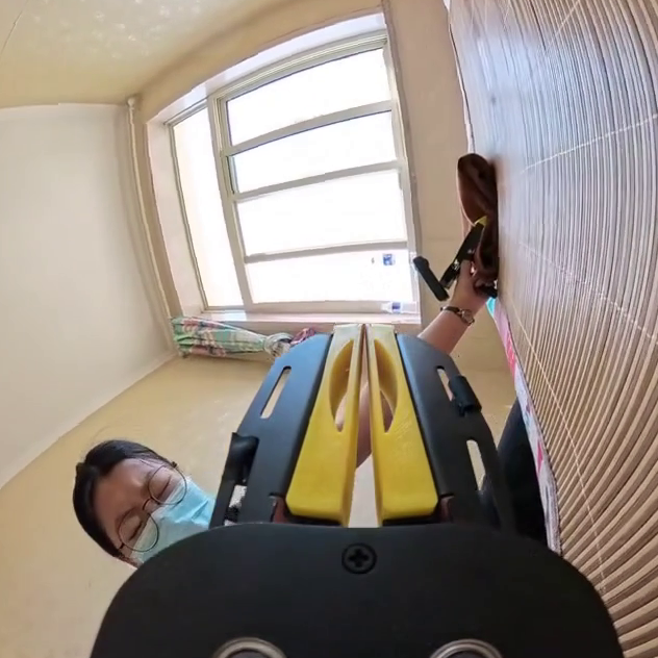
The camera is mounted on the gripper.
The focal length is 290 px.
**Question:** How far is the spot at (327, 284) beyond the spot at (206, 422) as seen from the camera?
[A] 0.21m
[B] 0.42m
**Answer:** B

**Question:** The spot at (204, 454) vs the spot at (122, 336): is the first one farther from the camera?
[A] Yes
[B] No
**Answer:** B

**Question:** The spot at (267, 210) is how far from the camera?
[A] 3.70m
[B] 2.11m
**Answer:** B

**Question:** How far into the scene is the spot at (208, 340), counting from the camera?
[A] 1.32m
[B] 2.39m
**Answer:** B

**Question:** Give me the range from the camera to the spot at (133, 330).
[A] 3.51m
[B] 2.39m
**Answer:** B

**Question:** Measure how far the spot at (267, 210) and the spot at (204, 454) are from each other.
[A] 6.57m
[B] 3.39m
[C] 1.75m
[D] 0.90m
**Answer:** C

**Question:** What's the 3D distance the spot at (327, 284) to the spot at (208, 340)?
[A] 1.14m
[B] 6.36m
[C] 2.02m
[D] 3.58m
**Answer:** A

